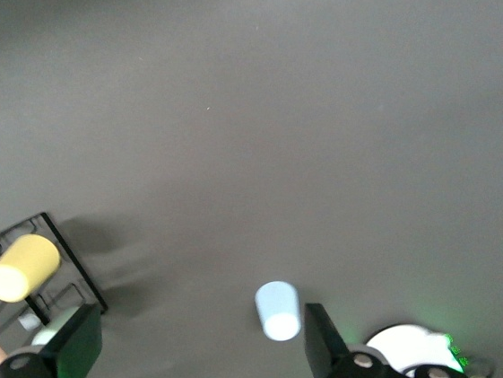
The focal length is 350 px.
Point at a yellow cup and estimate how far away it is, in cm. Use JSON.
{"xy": [30, 261], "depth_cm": 50.2}
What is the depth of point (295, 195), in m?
0.593
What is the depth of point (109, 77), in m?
0.528
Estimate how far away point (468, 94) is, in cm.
53.4
